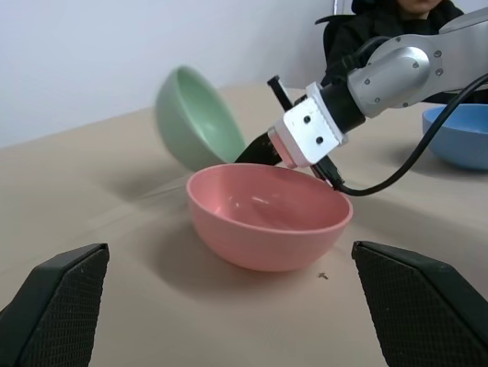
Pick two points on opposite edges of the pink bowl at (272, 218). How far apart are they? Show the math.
Actual span ≈ 11.3 cm
Endpoints: (191, 207), (342, 229)
Span in the image = sqrt((342 - 191)^2 + (229 - 207)^2) = 153 px
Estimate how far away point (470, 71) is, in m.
0.285
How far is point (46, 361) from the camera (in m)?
0.063
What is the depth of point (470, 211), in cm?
36.0
